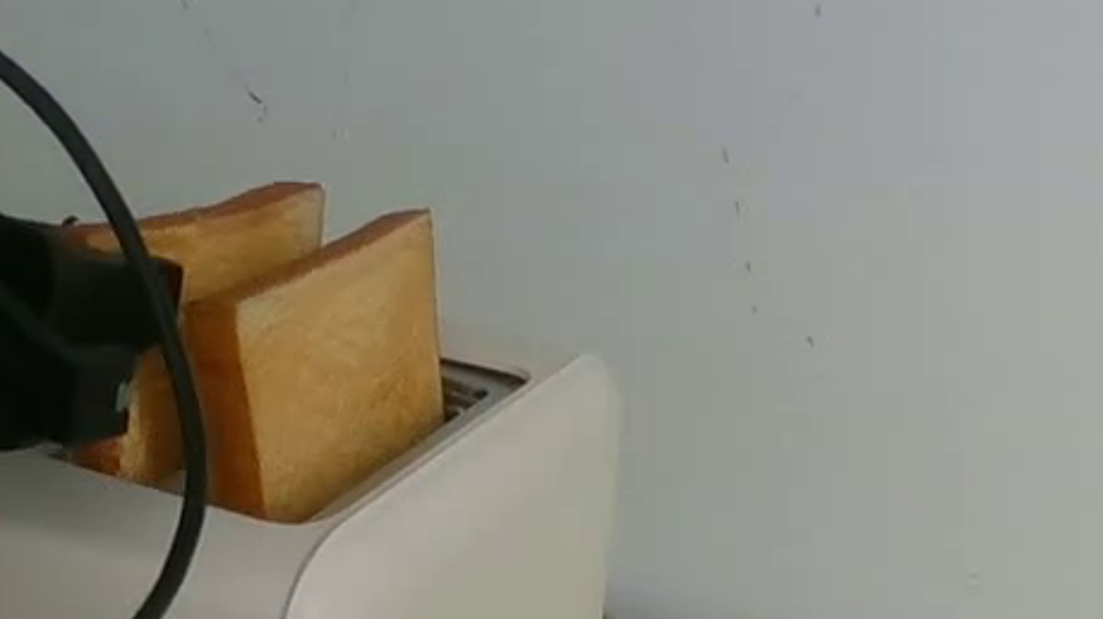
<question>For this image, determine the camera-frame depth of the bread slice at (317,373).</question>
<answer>56.4 cm</answer>
